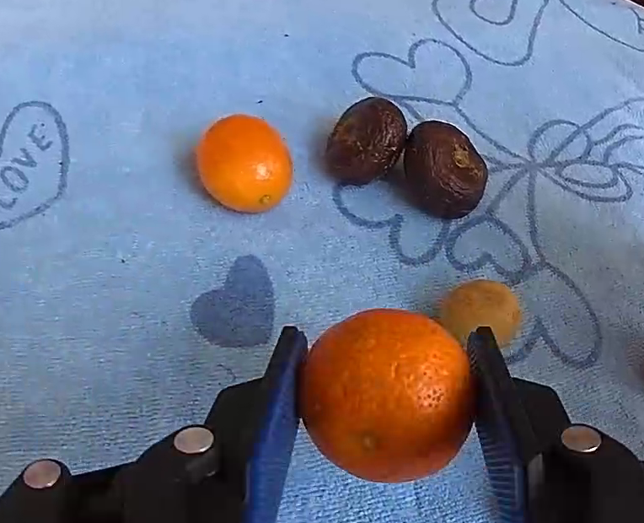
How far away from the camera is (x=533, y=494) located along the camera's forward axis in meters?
0.068

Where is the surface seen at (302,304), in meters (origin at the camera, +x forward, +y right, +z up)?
(0.188, -0.007, -0.016)

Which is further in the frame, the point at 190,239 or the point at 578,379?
the point at 190,239

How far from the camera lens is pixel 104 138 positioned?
0.226m

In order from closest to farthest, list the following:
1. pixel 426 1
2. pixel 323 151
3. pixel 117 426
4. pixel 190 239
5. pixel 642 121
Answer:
pixel 117 426 → pixel 190 239 → pixel 323 151 → pixel 642 121 → pixel 426 1

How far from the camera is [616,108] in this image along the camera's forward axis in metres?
0.287

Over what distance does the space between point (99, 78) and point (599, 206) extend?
270 mm

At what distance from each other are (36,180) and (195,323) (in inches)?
4.16

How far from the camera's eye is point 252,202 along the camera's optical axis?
199 millimetres

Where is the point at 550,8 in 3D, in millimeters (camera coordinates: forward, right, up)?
(356, 182, 205)

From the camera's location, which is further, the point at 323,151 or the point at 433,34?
the point at 433,34

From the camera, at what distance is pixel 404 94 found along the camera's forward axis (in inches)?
10.44

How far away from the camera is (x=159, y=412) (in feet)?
0.517

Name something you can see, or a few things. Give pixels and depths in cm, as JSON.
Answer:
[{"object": "blue towel", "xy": [136, 24], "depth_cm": 28.3}, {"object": "pitted orange mandarin", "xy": [387, 403], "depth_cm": 9.9}, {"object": "small orange fruit", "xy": [244, 163], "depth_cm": 19.2}]

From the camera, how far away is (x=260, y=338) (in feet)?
0.584

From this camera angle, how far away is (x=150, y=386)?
162 millimetres

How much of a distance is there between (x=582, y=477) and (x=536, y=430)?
0.043ft

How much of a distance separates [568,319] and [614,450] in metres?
0.134
